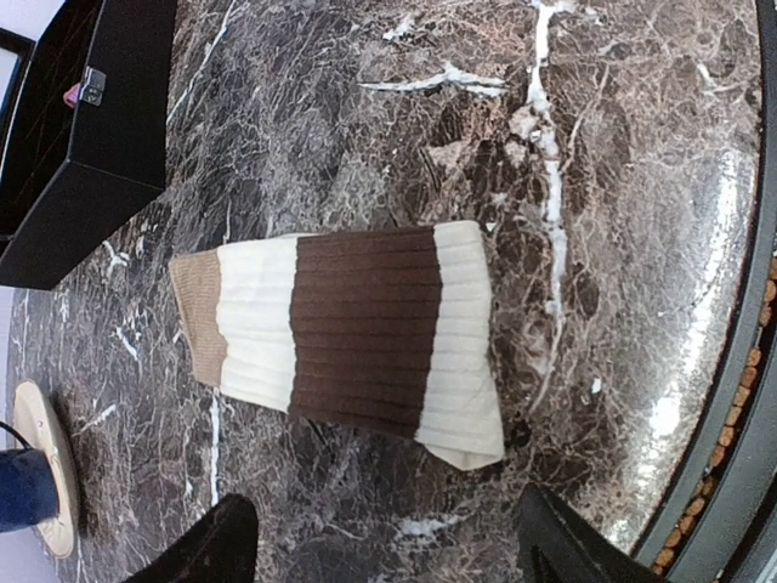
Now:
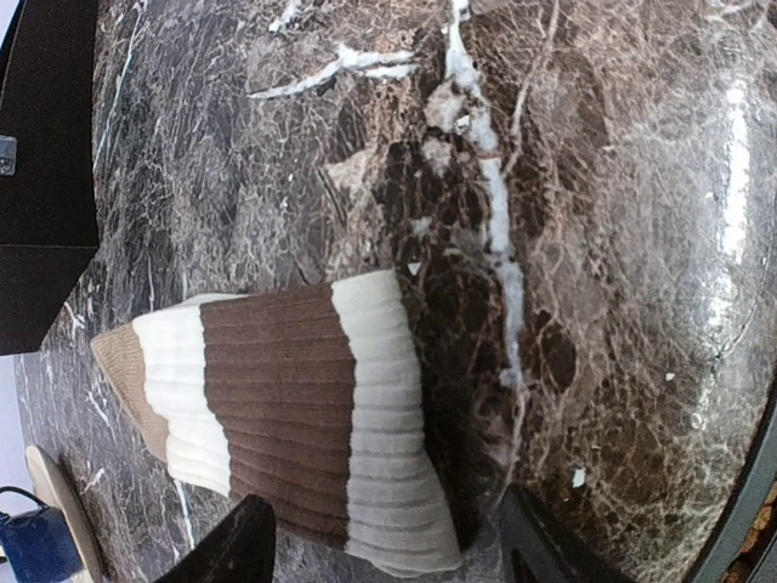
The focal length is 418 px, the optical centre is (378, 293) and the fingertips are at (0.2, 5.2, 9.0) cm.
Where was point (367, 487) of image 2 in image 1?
[444, 379]
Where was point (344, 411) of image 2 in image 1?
[429, 321]
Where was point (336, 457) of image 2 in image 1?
[419, 356]
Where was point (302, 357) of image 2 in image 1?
[396, 281]
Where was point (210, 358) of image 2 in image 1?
[300, 282]
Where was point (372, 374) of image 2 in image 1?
[455, 293]
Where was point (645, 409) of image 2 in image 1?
[643, 336]
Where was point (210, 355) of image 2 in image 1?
[300, 279]
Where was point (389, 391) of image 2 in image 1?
[468, 306]
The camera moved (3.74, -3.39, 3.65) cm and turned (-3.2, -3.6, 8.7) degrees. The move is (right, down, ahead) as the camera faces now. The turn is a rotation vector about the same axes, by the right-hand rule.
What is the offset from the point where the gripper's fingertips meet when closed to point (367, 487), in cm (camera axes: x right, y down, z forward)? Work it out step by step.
Same point in image 1: (444, 379)
Lens distortion: too large to triangulate
Depth ≈ 10.3 cm
Right of the camera ≈ -0.3 cm
Down from the camera ≈ 5.2 cm
From the fingertips = (right, down, depth) - fingertips = (-0.3, 5.2, 10.3) - (0.2, 5.2, 9.0) = (-0.5, 0.0, 1.3) cm
Would the fingertips close on that exact spot? maybe
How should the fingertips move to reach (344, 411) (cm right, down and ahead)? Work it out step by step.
Same point in image 1: (429, 321)
Lens distortion: small
Without the rotation = (429, 321) rotated by (3.2, 3.6, -8.7) degrees = (458, 288)
Parallax in y = 288 - 411 = -123 px
Pixels from centre = 288 - 293 = -5 px
Depth = (focal length × move down - pixels from centre × move ahead) / parallax = (418 × (-3.39) - (-5) × 3.65) / (-123) = (-1417.02 - (-18.25)) / (-123) = -1398.77 / (-123) = 11.4 cm
Right of the camera = (x - centre x) × depth / focal length = (344 - 378) × 11.4 / 418 = -0.9 cm
Down from the camera = (y - centre y) × depth / focal length = (411 - 293) × 11.4 / 418 = 3.2 cm
From the fingertips = (right, down, depth) - fingertips = (-0.9, 3.2, 11.4) - (0.2, 5.2, 9.0) = (-1.1, -2.0, 2.4) cm
Would the fingertips close on that exact spot? no
